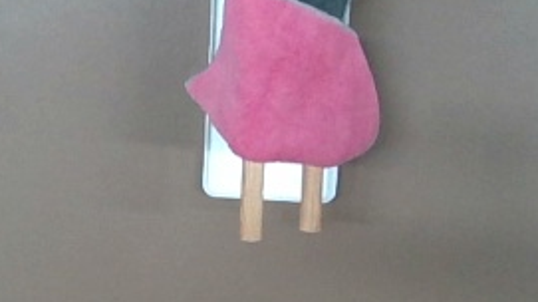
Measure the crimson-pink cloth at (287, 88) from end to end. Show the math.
Real size ≈ 10.1 cm
Edges: (255, 159), (323, 13)
Size in the image = √((323 - 255)² + (159 - 13)²) = 161 px
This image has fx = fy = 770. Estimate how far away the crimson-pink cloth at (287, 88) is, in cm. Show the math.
Distance = focal length × real size / size in the image = 770 × 10.1 / 161 = 48.3 cm
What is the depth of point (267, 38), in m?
0.47
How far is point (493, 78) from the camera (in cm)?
59.7
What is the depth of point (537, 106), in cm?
59.8
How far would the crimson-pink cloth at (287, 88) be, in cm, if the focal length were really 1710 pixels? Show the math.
Distance = focal length × real size / size in the image = 1710 × 10.1 / 161 = 107.3 cm
